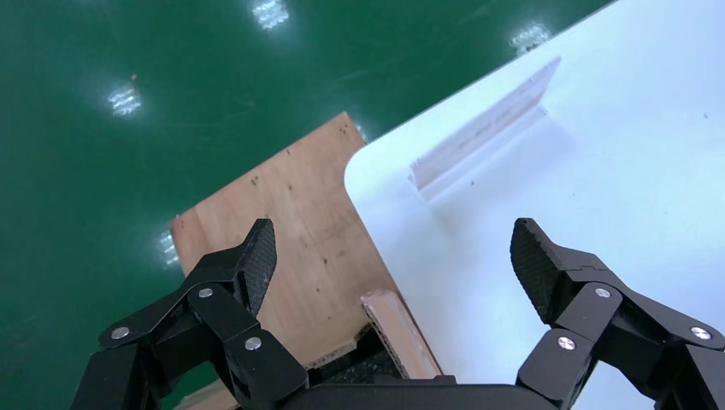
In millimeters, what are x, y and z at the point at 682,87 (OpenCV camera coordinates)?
(339, -130, 391)

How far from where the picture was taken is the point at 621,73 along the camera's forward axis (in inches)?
15.87

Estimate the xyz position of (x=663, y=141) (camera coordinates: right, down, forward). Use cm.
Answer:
(31.5, -7.2, 38.7)

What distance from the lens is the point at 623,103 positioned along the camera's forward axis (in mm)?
400

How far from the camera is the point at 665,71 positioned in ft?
1.301

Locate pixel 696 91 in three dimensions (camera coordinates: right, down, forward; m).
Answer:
(0.350, -0.124, 0.389)

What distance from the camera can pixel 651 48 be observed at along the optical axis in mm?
402

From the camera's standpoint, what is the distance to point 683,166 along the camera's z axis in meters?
0.381

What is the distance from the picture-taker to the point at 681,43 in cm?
39.7

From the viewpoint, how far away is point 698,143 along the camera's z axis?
381 mm

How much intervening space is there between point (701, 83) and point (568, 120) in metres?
0.135

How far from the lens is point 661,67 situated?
398 mm

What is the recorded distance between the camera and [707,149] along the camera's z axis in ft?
1.244
